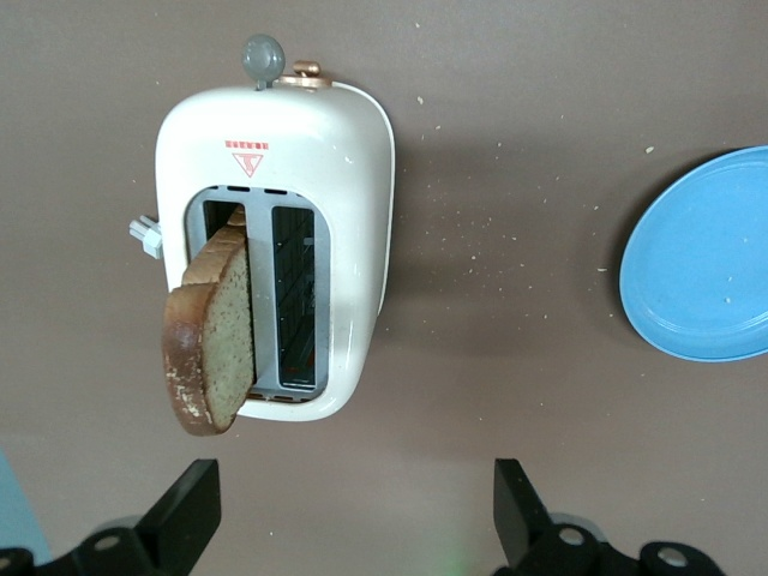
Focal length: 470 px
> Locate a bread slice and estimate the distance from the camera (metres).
(x=216, y=330), 0.245 metres
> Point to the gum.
I can't see the gum here.
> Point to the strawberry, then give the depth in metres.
This image doesn't seem to have a strawberry in it.
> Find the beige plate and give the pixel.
This image doesn't seem to have a beige plate in it.
